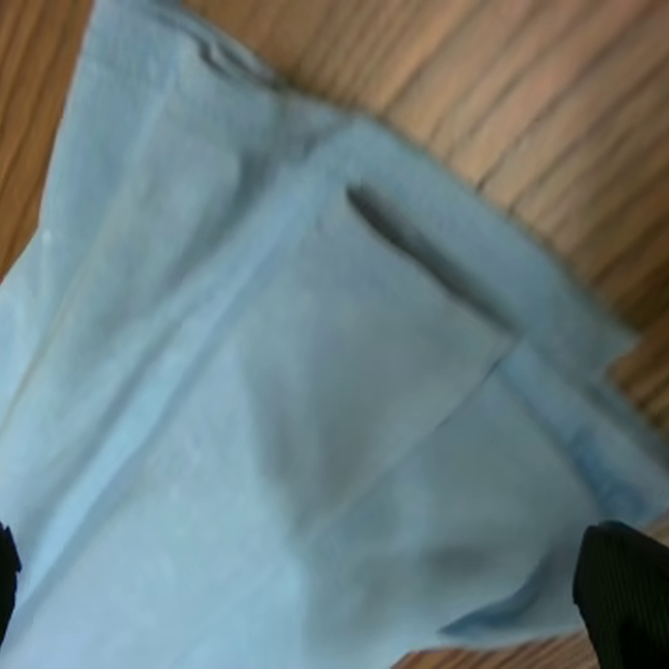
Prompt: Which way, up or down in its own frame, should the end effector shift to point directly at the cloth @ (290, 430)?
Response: Down.

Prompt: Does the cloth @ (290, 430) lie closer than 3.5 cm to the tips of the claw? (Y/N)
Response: N.

